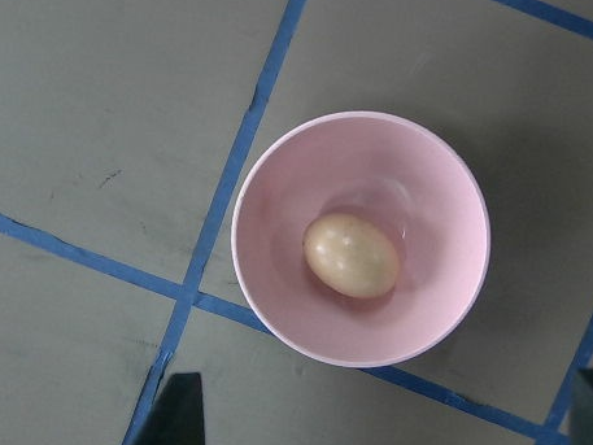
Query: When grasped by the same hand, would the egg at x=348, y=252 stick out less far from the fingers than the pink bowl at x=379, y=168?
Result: Yes.
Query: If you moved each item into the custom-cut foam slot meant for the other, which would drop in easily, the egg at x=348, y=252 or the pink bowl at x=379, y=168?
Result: The egg.
